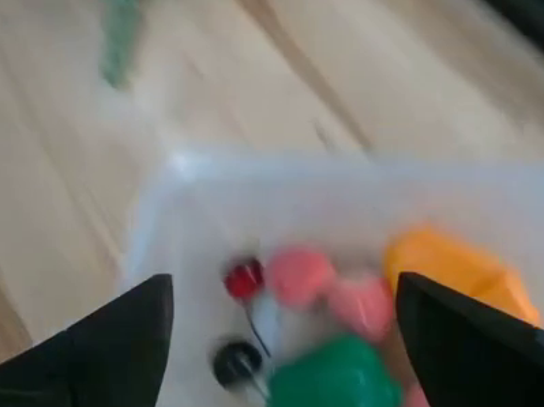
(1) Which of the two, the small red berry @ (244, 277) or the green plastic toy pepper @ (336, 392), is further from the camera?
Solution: the small red berry
